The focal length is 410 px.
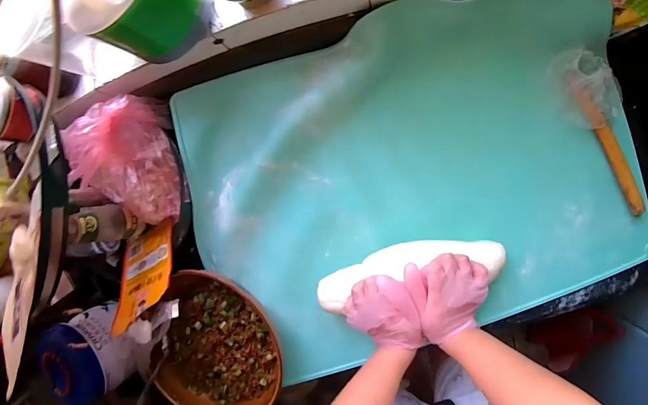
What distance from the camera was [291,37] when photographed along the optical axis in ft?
1.76

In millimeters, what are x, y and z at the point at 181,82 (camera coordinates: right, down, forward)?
(-221, -178, 567)

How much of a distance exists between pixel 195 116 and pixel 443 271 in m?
0.42

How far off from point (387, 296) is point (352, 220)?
143 mm

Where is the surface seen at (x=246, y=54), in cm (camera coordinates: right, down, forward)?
(-11.9, -21.1, 55.3)

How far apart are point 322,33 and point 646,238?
1.955 ft

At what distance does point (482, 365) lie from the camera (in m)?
0.42

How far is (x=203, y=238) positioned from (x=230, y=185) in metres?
0.09

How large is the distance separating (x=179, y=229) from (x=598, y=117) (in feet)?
2.11

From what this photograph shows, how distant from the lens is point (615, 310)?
0.71m

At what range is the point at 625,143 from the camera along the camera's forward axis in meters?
0.49

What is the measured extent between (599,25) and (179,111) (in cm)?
64.8

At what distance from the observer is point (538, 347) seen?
1161 mm

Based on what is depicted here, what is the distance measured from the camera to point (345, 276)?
0.53 m

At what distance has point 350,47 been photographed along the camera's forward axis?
0.53 meters

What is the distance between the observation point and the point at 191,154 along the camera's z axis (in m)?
0.60

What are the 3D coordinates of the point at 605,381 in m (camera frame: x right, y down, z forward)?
(0.643, 0.424, 0.715)

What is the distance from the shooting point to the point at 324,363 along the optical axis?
0.59m
